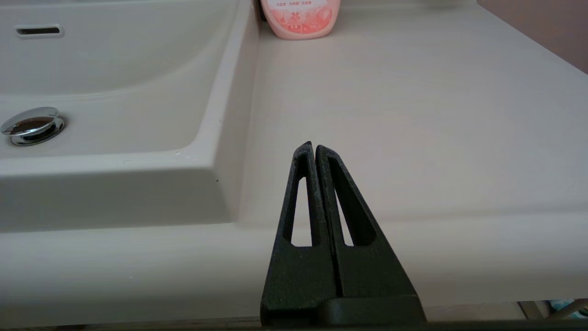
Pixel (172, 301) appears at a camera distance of nineteen centimetres.
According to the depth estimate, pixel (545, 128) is twenty-seven centimetres from the camera.
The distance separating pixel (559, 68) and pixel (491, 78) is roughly eight centimetres.
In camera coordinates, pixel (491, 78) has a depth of thirty-two centimetres.
